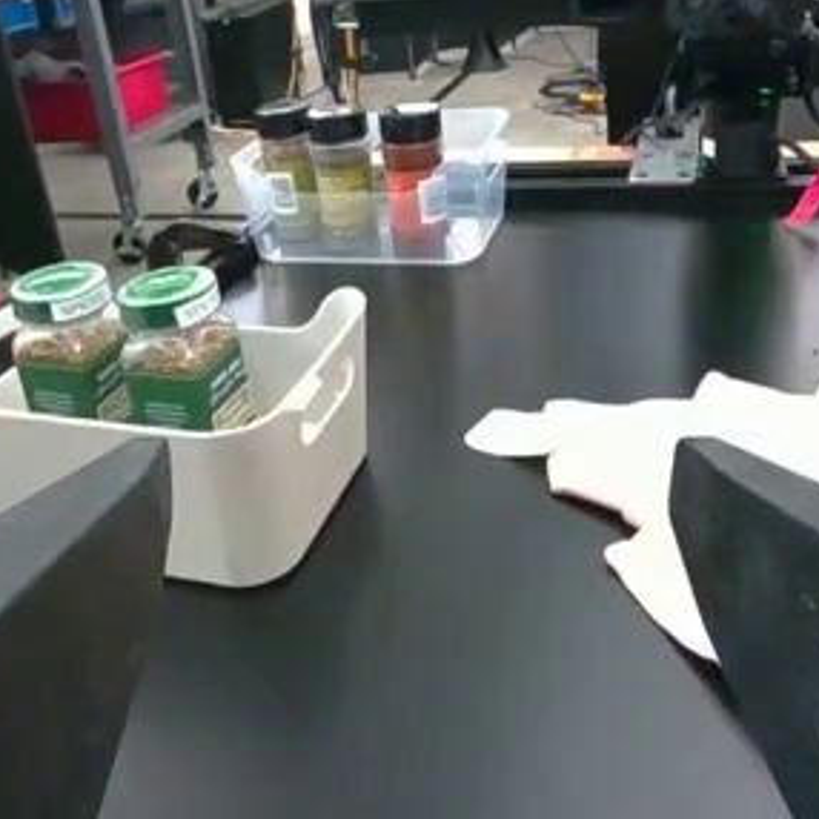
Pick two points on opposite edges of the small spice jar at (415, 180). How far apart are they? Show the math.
Actual span ≈ 9.3 cm
Opposite edges: (408, 103), (420, 235)
Apparent span = √((420 − 408)² + (235 − 103)²) = 133 px
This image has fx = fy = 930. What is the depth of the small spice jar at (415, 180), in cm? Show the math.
Distance from the camera = focal length × actual span ÷ apparent span = 930 × 9.3 ÷ 133 = 65.0 cm
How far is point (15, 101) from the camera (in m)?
2.702
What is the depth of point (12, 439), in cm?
38.3
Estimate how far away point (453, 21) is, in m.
1.107
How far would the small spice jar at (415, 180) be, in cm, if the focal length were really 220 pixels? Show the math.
Distance from the camera = focal length × actual span ÷ apparent span = 220 × 9.3 ÷ 133 = 15.4 cm
